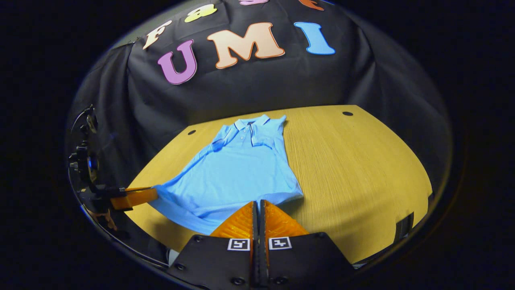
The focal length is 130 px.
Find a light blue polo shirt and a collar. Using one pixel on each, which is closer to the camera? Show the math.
Light blue polo shirt: pixel (236, 173), depth ≈ 33.3 cm
Collar: pixel (240, 124), depth ≈ 58.5 cm
Comparison: 33.3 < 58.5
Closer to the camera: light blue polo shirt
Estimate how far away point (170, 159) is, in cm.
47.3
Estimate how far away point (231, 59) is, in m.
0.479
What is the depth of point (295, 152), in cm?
35.2
